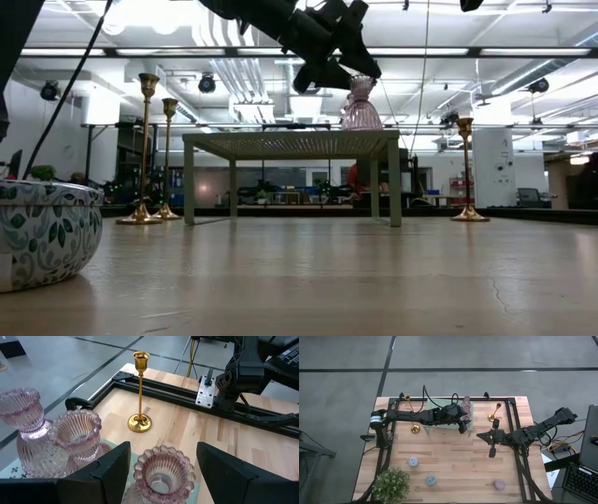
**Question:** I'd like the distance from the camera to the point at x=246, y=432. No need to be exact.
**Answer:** Around 0.4 meters

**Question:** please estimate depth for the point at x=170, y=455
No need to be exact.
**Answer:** Around 0.1 meters

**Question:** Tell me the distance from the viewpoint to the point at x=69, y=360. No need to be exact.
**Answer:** Around 2.3 meters

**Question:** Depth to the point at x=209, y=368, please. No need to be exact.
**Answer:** Around 2.5 meters

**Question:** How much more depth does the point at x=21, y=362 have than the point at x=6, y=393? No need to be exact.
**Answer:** Around 2.1 meters

